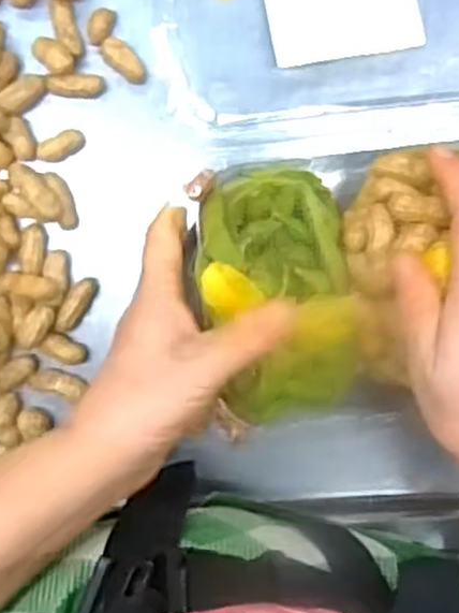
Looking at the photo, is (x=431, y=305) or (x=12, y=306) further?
(x=12, y=306)

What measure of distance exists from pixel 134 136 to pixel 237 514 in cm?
21.2

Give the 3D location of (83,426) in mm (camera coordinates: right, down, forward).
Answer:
(-61, 50, 334)

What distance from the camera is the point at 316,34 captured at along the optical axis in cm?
41.1

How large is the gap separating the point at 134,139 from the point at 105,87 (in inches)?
1.24

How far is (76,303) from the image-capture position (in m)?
0.433

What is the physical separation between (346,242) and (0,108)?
19.5 cm

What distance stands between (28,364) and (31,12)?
19.2 centimetres

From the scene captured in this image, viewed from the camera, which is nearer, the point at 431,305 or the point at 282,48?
the point at 431,305

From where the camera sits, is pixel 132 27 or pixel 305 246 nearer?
pixel 305 246

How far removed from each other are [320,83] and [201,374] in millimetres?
193

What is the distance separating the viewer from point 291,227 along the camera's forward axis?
0.367 meters

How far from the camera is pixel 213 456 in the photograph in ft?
1.519

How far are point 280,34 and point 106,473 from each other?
24.0cm

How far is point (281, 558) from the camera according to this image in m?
0.337

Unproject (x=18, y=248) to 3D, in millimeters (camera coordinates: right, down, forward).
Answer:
(-113, -31, 430)

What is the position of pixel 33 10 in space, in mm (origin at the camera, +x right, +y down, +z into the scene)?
(-106, -162, 432)

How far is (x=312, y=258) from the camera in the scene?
37.1cm

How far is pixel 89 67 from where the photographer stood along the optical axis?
43.4cm

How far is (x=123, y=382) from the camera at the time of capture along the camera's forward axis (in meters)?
0.338

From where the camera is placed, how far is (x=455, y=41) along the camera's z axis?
42.0cm
